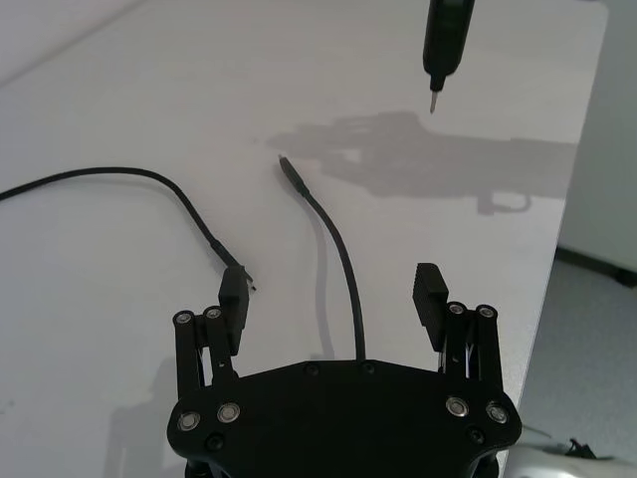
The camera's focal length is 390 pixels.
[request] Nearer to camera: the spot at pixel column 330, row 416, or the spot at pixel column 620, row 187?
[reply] It looks like the spot at pixel column 330, row 416 is nearer.
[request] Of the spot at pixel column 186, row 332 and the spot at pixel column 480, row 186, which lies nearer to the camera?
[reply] The spot at pixel column 186, row 332 is nearer.
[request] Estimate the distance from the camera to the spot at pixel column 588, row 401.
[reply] 37.0 in from the camera.
